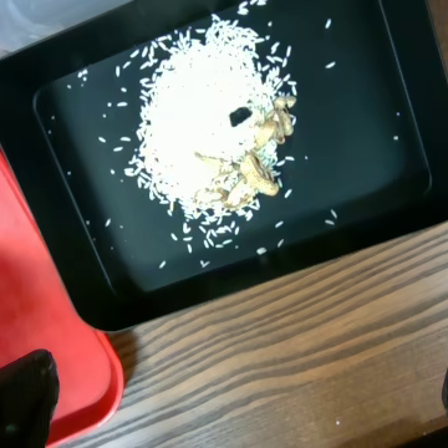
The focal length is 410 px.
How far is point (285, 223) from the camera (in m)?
0.290
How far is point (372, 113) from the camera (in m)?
0.274
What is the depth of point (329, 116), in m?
0.275
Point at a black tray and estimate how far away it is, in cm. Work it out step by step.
Position in the image: (393, 181)
Edge pixels: (26, 199), (440, 61)
Size in the image = sqrt((440 - 26)^2 + (199 - 61)^2) = 436 px
Real size ≈ 27.0 cm
Distance = focal length * real size / size in the image = 410 * 27.0 / 436 = 25.4 cm
